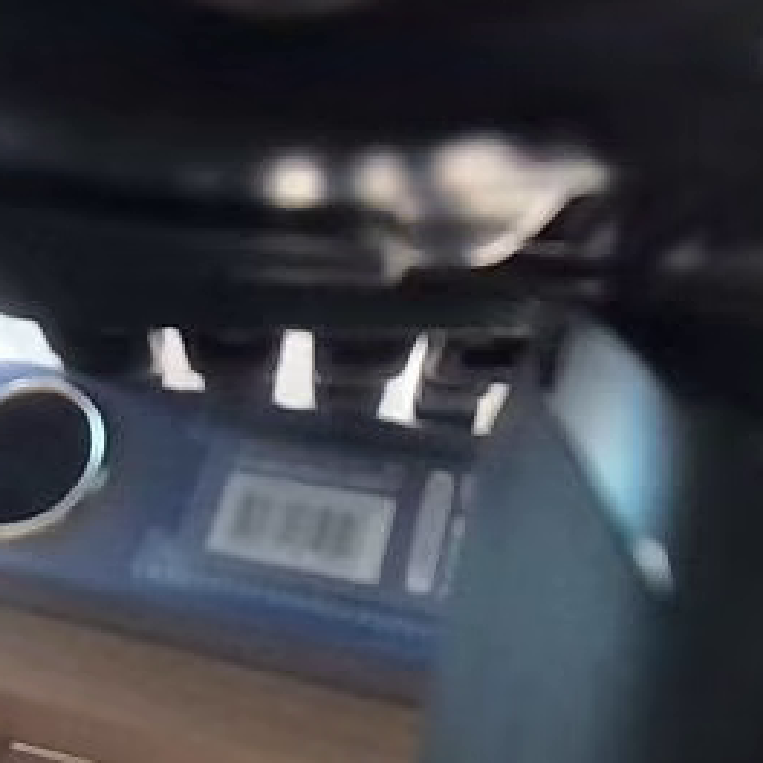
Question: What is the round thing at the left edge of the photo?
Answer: A dark circle with a shiny, pale rim

Question: How far does the white paper label seen at (x=310, y=521) extend at its longest?
Answer: 0.8 inches

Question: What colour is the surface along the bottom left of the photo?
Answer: Brown

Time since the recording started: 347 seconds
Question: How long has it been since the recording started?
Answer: It has been 347 seconds since the recording started.

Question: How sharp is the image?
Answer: Quite blurry

